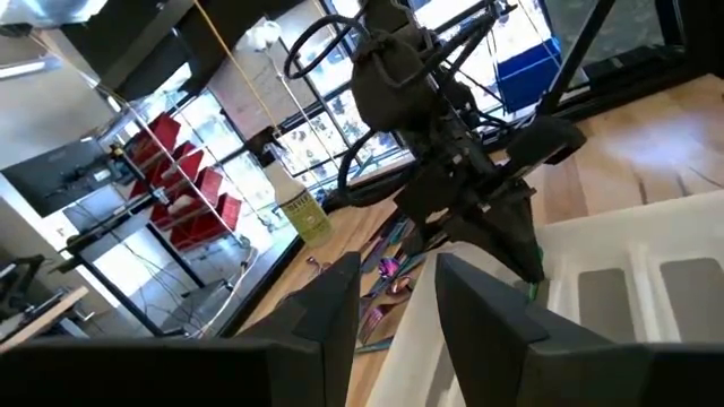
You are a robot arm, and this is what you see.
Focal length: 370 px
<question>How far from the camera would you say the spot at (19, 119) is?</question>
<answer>312.2cm</answer>
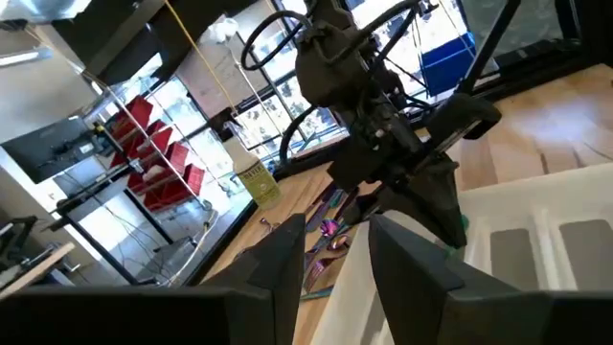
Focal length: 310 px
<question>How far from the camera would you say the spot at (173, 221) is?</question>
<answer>362.5cm</answer>
